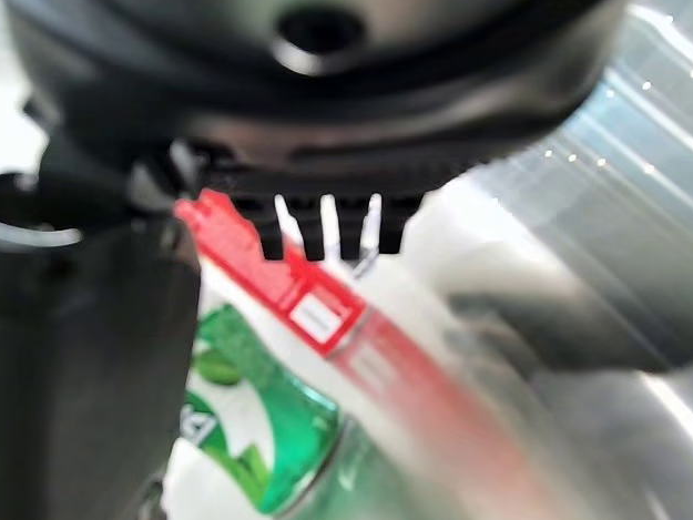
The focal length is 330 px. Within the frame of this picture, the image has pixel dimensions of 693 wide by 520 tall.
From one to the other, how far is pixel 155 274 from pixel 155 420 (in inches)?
1.42

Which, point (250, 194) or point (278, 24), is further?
point (250, 194)

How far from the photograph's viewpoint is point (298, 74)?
0.163 feet

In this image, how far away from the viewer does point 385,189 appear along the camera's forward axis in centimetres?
7.3

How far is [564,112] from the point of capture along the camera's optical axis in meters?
0.06

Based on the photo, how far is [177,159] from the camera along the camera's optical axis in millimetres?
62

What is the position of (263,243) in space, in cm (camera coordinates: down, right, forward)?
(-0.6, -3.1, 12.3)

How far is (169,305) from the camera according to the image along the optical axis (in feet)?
0.23

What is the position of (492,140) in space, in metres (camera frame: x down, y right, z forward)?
(-0.020, 0.025, 0.058)

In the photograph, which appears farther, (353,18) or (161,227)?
(161,227)

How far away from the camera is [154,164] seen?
0.203 feet

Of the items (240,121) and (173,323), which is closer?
(240,121)

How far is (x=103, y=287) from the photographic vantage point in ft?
0.18

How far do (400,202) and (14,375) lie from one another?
8.6 centimetres

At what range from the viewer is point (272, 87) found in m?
0.05

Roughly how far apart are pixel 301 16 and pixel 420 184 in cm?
3.9

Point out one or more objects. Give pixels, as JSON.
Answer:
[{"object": "green can", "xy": [254, 427]}, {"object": "red can", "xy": [311, 293]}]
